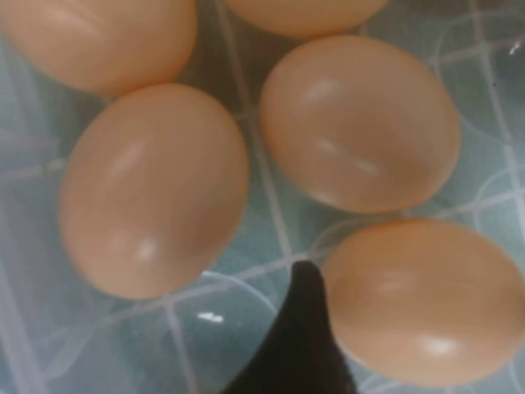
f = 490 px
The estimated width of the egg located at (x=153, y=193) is 4.2 cm.
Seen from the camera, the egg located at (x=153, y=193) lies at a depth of 10.7 cm.
